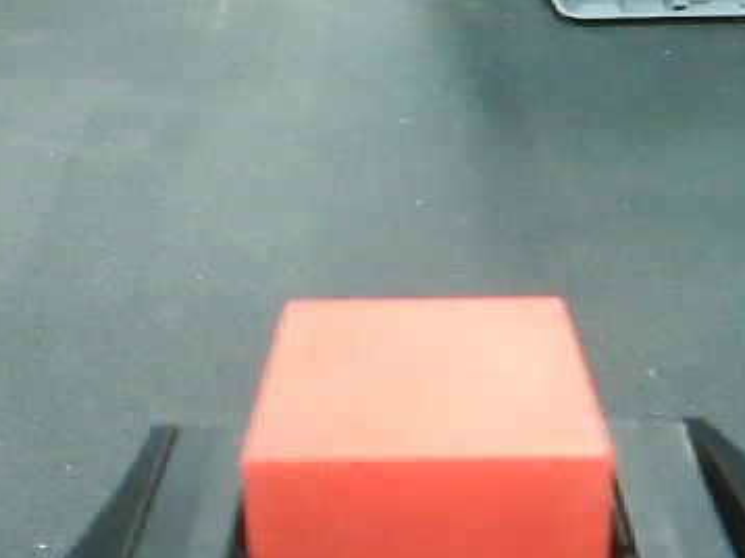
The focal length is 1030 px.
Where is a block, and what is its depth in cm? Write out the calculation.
Location: (427, 463)
Opposite edges: (247, 520), (611, 516)
Size in the image = √((611 - 247)² + (520 - 516)²) = 364 px
Actual size ≈ 3.4 cm
Depth = focal length × actual size / size in the image = 1030 × 3.4 / 364 = 9.6 cm
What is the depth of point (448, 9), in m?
0.86
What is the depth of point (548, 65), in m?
0.78
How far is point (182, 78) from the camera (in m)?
0.74
